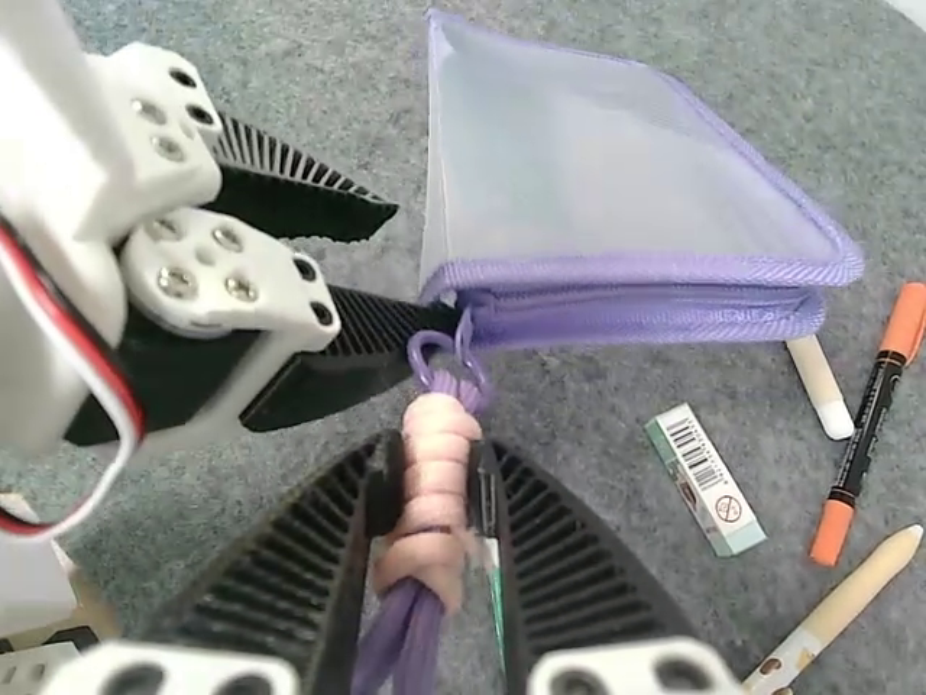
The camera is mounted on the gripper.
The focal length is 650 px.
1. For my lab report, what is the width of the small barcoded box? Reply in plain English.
2.1 cm wide.
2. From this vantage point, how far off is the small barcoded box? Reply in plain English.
25.4 cm from the camera.
